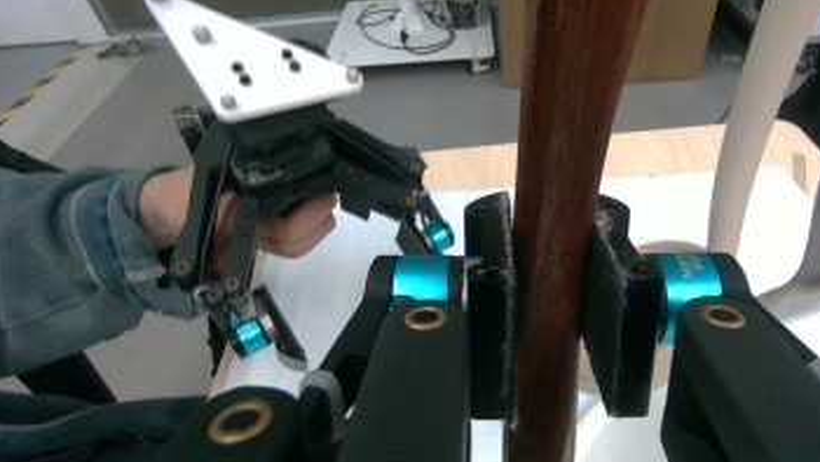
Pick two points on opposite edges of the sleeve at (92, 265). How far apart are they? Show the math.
Physical span ≈ 12.1 cm
Opposite edges: (92, 170), (92, 343)
Span in the image = 343 - 170 = 173 px
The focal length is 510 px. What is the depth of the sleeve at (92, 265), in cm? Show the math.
Depth = focal length · physical span / span in the image = 510 · 12.1 / 173 = 35.7 cm
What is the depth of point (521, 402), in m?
0.100
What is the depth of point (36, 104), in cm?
199.9
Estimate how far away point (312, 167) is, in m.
0.271
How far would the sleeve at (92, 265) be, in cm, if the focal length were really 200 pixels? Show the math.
Depth = focal length · physical span / span in the image = 200 · 12.1 / 173 = 14.0 cm
